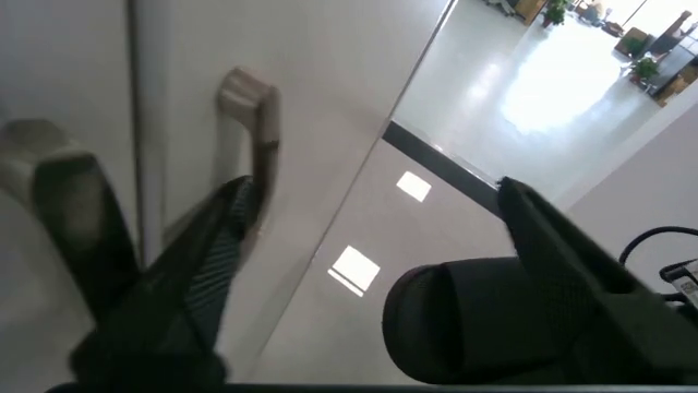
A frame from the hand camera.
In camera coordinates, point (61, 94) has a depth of 8cm.
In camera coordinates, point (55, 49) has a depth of 7cm.
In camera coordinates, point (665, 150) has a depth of 116cm.
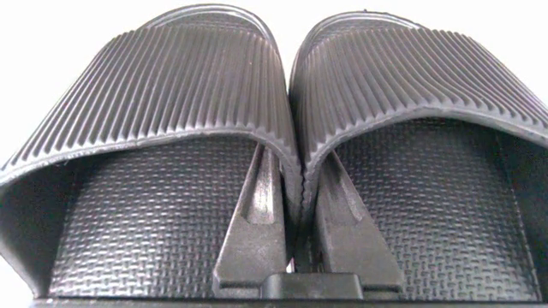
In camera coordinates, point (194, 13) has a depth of 15cm.
